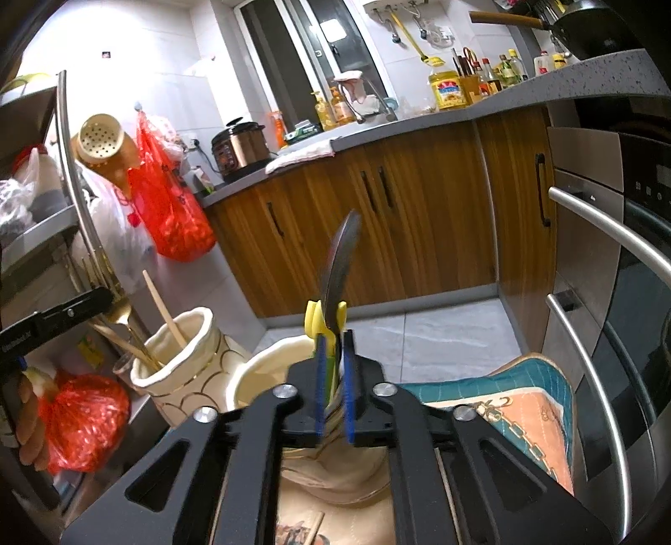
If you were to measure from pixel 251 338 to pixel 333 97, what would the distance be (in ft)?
4.751

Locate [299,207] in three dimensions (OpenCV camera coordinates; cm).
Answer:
(-14.5, -27.4, 98.1)

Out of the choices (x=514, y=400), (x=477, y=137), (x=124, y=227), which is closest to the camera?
(x=514, y=400)

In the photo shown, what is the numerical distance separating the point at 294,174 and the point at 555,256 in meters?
0.876

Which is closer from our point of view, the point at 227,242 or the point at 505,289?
the point at 505,289

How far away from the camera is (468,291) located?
99.4 cm

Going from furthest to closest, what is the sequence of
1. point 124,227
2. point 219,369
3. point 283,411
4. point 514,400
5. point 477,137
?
point 477,137 > point 124,227 > point 514,400 > point 219,369 > point 283,411

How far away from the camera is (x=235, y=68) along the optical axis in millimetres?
1082

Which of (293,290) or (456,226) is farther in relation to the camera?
(293,290)

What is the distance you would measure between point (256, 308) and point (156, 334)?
1.193 metres

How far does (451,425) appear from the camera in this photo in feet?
0.201

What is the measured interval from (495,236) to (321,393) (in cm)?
99.3

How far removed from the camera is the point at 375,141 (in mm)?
788

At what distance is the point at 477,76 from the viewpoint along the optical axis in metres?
0.766

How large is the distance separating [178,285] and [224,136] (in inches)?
27.54

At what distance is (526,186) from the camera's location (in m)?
0.450

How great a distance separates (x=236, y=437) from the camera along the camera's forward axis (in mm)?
63

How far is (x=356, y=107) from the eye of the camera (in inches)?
39.87

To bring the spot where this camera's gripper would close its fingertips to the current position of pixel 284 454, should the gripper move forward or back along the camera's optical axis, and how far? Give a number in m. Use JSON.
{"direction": "back", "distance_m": 0.021}

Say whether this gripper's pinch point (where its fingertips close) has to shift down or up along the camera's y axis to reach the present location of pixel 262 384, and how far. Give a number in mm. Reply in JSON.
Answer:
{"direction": "down", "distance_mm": 36}

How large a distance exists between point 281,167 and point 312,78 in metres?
0.912

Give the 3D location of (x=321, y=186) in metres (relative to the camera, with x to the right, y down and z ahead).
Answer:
(-0.056, -0.337, 0.920)

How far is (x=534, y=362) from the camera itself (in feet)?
0.679

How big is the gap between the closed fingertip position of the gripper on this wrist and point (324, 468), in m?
0.070

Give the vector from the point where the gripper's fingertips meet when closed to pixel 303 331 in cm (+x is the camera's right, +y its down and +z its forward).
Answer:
(-16.5, 23.4, 114.0)

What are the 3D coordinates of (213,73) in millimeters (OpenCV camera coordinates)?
(-758, -1257, 1084)
